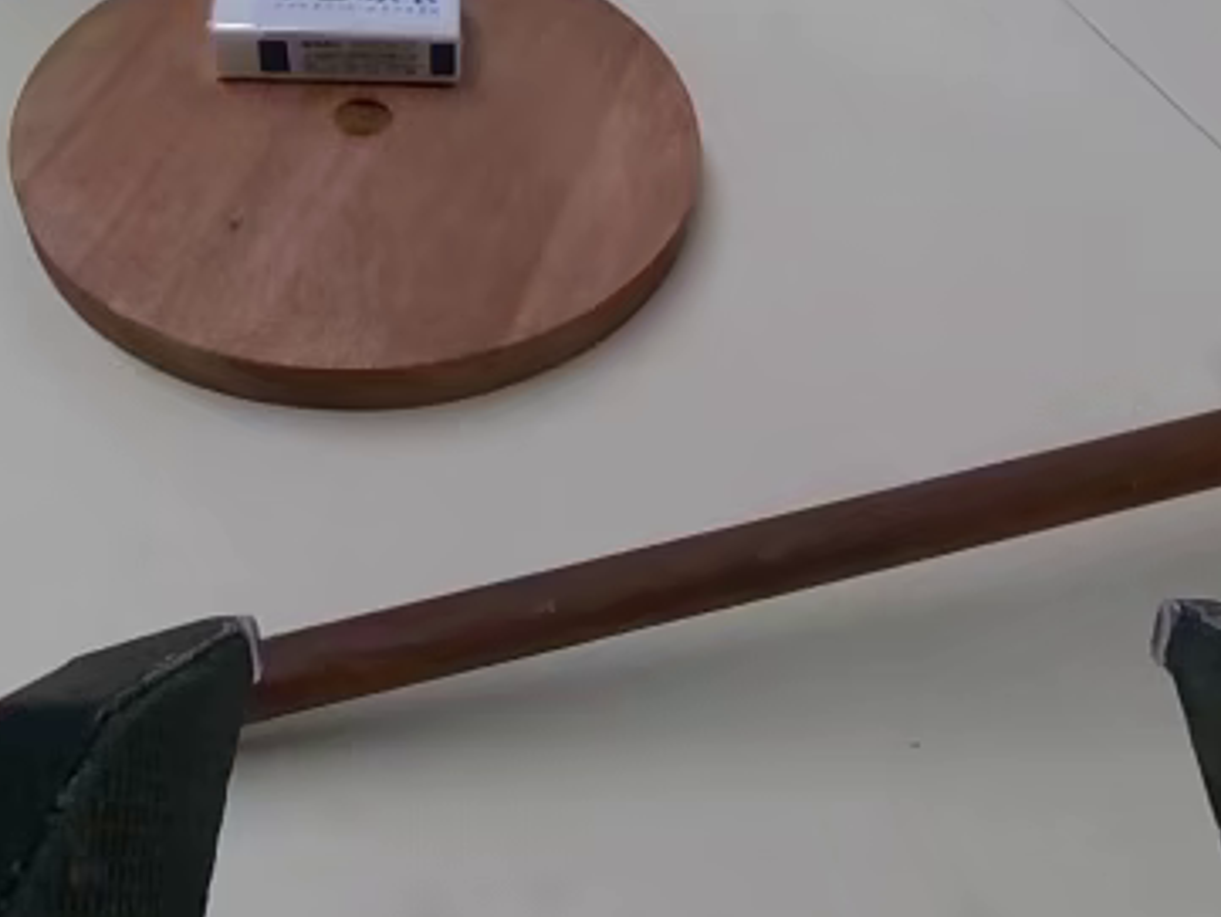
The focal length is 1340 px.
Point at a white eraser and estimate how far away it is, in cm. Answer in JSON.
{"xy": [292, 15], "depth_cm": 27.4}
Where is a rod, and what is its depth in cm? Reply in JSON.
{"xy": [427, 641], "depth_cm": 19.6}
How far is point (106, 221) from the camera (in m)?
0.256
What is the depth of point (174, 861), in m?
0.084
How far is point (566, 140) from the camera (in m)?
0.281
